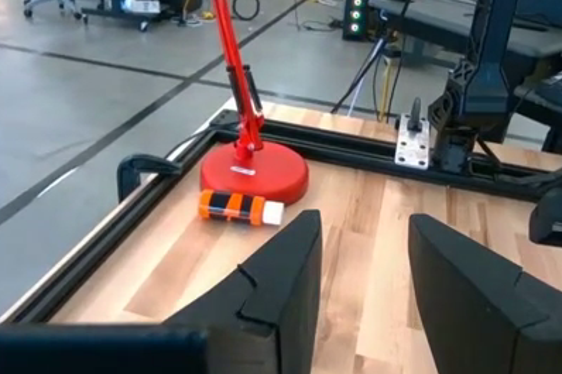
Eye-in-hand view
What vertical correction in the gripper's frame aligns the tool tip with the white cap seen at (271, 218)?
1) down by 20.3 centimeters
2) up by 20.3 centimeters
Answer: 1
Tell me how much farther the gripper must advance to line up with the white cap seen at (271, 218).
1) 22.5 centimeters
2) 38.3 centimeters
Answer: 2
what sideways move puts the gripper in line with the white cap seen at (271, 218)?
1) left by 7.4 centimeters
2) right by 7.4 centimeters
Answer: 1
